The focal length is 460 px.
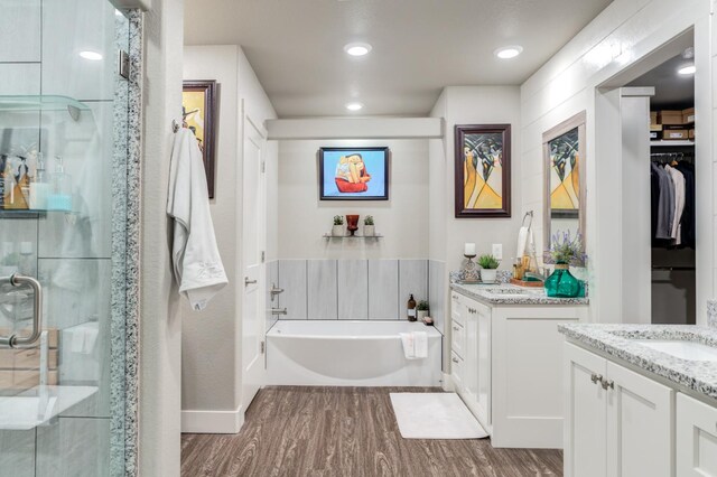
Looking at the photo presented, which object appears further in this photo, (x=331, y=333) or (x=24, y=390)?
(x=331, y=333)

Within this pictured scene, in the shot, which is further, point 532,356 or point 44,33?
point 532,356

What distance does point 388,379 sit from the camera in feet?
13.1

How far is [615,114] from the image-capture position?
264cm

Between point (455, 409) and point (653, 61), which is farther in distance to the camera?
point (455, 409)

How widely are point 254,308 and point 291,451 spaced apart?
124 centimetres

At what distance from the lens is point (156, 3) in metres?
1.64

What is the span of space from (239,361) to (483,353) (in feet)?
5.35

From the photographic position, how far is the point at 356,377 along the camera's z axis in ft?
13.1

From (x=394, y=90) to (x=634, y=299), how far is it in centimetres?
246

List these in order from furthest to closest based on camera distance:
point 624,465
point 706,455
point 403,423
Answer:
point 403,423, point 624,465, point 706,455

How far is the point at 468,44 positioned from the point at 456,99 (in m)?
0.81

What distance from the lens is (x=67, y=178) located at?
1.37 metres

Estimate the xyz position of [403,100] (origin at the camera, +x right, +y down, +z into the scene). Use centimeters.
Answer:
(42, -129, 425)

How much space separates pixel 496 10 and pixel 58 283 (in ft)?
8.38

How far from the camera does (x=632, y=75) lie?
2459 mm

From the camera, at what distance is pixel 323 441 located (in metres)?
2.90

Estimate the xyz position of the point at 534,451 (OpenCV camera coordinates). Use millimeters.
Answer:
(1063, 1286, 2752)

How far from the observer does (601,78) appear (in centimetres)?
259

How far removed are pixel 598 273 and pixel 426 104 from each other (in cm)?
242

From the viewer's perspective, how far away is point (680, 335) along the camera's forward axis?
1.72 m

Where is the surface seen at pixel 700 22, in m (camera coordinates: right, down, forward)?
(1.38, -0.87, 1.84)

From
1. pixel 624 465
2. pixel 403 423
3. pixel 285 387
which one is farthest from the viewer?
pixel 285 387
